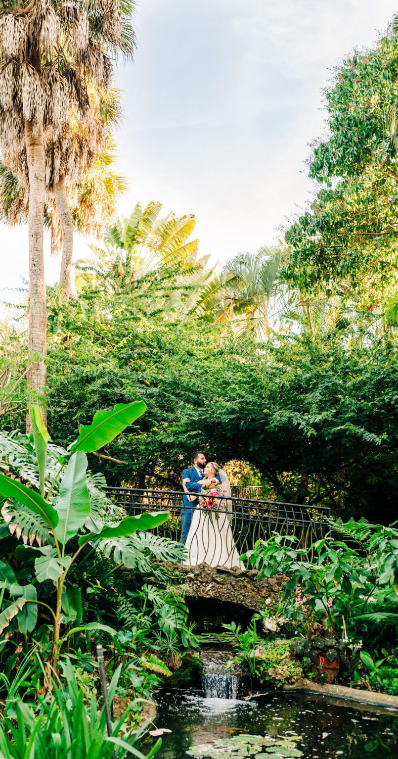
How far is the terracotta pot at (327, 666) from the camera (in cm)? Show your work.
Edges: (324, 653), (324, 683)
True size ≈ 33.7 cm
Size in the image = 683 − 653 = 30 px
Focal length ≈ 510 px
Distance = focal length × true size ÷ size in the image = 510 × 33.7 ÷ 30 = 572.9 cm
